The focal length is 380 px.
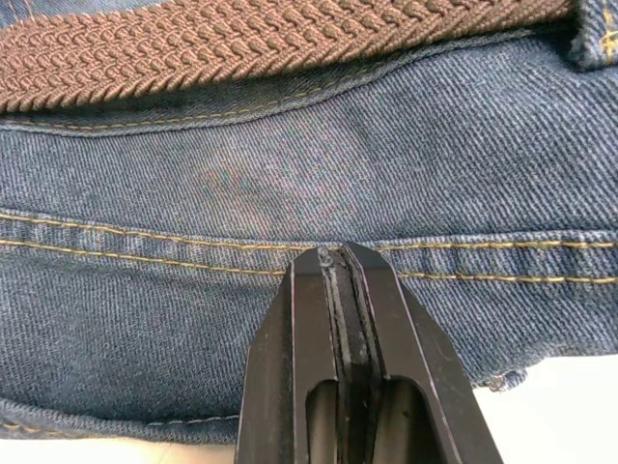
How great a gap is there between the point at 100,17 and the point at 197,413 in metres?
0.124

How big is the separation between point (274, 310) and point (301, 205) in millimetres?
41

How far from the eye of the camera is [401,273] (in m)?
0.093

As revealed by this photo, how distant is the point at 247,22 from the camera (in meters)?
0.104

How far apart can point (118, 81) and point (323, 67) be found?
0.060 metres

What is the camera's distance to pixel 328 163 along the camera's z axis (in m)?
0.105

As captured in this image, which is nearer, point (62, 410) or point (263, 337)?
point (263, 337)

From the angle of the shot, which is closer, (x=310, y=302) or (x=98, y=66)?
(x=310, y=302)

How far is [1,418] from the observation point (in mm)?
102

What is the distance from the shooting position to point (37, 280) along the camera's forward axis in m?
0.108

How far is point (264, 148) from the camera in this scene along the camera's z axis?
0.107 meters

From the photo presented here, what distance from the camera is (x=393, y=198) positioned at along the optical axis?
100 mm

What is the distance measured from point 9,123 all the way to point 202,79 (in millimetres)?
68

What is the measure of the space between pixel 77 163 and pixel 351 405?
4.22 inches

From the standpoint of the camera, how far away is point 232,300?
0.104 m

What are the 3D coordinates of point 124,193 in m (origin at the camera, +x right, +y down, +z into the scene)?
(-0.055, -0.010, 0.112)

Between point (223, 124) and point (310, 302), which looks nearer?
point (310, 302)

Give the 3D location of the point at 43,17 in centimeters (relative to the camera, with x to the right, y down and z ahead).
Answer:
(-8.9, -7.0, 12.5)

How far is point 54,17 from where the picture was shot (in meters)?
0.124

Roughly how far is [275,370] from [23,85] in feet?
0.398

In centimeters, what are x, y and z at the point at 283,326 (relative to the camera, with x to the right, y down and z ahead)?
(-0.4, 1.7, 6.4)
